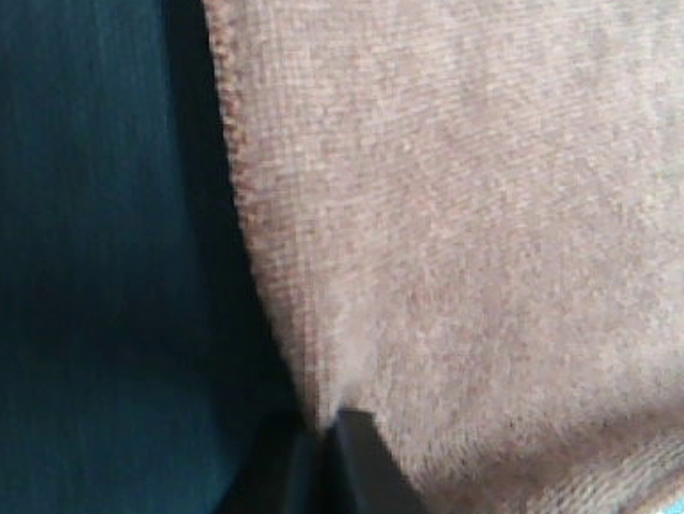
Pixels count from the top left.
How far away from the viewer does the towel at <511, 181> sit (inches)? Its depth is about 6.4 inches.
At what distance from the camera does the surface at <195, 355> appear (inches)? Around 5.3 inches.
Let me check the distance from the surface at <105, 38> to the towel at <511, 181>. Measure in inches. roughly 3.1 inches
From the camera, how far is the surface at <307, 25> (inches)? Roughly 5.2 inches.
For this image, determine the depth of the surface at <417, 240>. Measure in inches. Depth: 5.8 inches.
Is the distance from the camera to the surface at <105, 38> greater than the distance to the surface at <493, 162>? No.
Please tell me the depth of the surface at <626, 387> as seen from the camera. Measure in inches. 7.4 inches.
